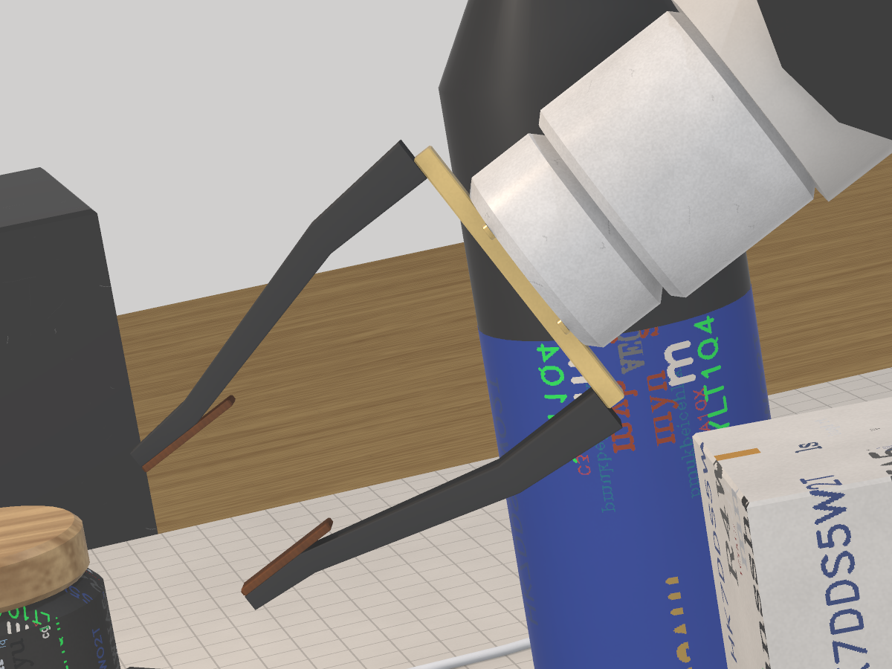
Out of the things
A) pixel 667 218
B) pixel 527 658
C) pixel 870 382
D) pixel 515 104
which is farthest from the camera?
pixel 870 382

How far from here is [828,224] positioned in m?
5.233

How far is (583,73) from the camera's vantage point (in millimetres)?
989

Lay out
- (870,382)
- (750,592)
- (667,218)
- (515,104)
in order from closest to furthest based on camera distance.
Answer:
(750,592)
(667,218)
(515,104)
(870,382)

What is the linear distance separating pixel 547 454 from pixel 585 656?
4.51 inches

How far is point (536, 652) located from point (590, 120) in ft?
0.708

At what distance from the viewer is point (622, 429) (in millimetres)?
1010

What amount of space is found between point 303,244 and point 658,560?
0.164m

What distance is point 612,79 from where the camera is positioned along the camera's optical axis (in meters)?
0.921

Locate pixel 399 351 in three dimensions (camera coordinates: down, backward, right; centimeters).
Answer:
(2.5, -483.7, -6.8)

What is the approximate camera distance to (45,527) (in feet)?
3.005

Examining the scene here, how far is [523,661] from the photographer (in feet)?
3.969

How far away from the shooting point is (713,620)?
1026mm

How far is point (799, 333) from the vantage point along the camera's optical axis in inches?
178.16

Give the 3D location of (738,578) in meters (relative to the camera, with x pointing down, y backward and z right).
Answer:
(0.049, -0.665, 0.059)

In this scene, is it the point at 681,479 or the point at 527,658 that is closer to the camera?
the point at 681,479

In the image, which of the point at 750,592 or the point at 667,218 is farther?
the point at 667,218

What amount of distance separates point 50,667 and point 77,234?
181.8 centimetres

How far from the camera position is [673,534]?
101.8 cm

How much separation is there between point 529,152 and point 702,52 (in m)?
0.057

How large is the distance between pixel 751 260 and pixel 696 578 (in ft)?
13.326

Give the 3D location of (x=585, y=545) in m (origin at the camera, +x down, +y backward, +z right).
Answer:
(0.066, -1.024, 0.043)

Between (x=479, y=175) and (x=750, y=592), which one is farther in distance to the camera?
(x=479, y=175)
